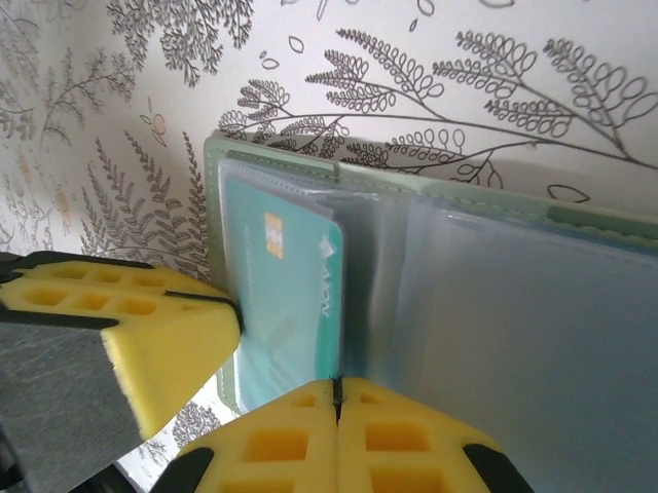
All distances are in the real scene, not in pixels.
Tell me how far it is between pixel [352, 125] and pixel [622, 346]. 6.9 cm
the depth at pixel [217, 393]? 16.9 cm
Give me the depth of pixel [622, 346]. 6.6 cm
